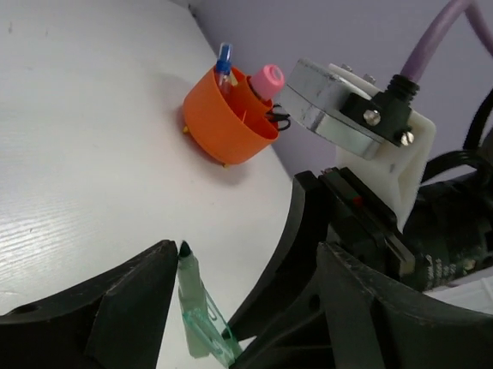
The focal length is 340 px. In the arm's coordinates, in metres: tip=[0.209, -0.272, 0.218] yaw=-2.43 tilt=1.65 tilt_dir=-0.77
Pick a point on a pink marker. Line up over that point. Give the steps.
Pink marker: pixel (267, 81)
Spot straight below the gripper: (194, 279)
Error right in the image ≈ 0.077 m
Error up in the image ≈ 0.381 m
Image right, in the arm's axes = (cos(yaw), sin(yaw)) = (cos(-2.43), sin(-2.43)) = (-0.757, -0.653)
Image up, in the arm's axes = (-sin(yaw), cos(yaw)) = (0.653, -0.757)
Move = error right × image right + error up × image up = 0.077 × (-0.757, -0.653) + 0.381 × (0.653, -0.757) = (0.191, -0.339) m
Target = tip + move = (0.209, -0.272) + (0.191, -0.339) = (0.400, -0.611) m
Distance to move = √(0.191² + (-0.339)²) = 0.389 m
Already lined up (within 0.02 m)? 0.389 ≥ 0.02, so no
